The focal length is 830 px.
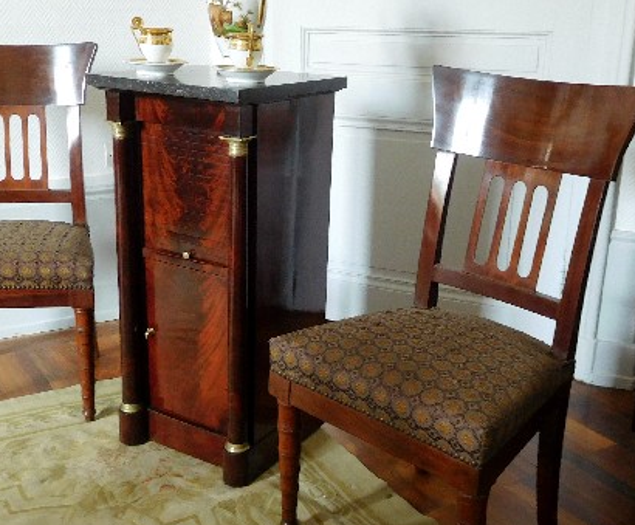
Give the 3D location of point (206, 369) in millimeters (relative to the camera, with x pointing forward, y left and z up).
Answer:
(2022, 270, -261)

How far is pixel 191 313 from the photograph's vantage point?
6.57 feet

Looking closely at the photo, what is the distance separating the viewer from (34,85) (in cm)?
246

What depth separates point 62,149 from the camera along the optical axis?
9.46 feet

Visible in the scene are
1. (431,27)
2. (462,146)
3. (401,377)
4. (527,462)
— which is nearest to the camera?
(401,377)

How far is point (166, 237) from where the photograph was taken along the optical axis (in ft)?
6.55

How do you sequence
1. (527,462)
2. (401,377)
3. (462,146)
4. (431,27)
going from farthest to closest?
(431,27)
(527,462)
(462,146)
(401,377)

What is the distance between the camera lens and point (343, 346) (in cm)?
161

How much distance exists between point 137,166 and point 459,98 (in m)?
0.77

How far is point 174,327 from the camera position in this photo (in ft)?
6.72

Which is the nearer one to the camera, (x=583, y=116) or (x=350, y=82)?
(x=583, y=116)

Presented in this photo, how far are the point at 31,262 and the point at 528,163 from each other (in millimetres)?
1269

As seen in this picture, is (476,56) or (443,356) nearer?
(443,356)

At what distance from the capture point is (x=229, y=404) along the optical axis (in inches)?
77.2

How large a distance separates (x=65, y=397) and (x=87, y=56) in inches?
39.3

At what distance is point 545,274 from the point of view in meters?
2.61

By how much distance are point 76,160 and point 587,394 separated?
5.58ft

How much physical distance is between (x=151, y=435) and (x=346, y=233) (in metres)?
1.08

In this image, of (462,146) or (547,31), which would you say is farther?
(547,31)

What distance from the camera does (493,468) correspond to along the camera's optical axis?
1446 millimetres

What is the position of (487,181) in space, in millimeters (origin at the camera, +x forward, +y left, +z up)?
(1829, -371, 176)

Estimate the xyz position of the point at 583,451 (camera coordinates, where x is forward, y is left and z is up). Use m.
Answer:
(2.21, -0.71, -0.50)

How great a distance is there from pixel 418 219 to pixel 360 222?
23 cm
